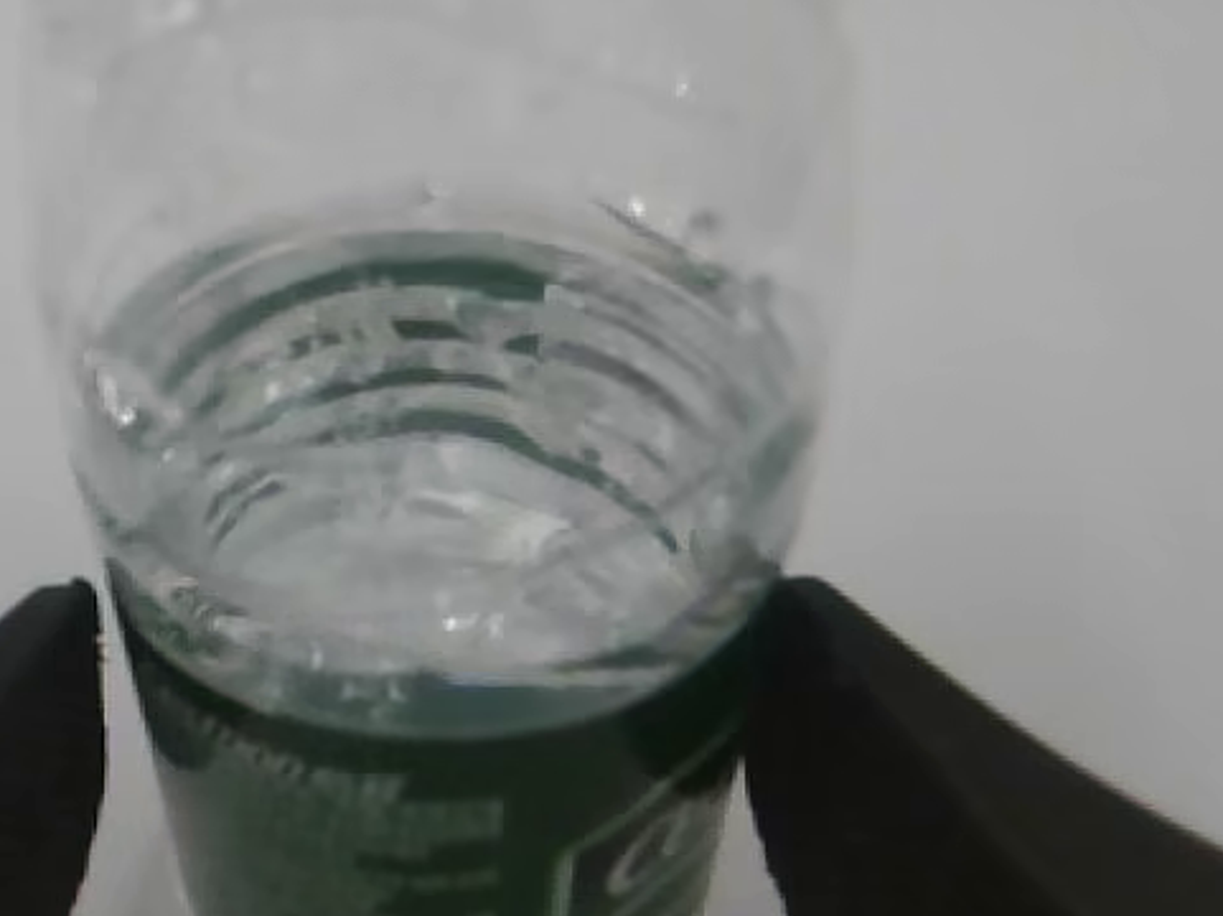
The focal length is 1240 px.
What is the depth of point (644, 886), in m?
0.106
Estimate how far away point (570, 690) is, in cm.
8.8
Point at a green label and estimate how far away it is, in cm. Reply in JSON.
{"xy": [519, 876], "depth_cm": 9.9}
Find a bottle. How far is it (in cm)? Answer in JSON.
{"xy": [441, 100], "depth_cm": 32.1}
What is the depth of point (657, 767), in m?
0.095
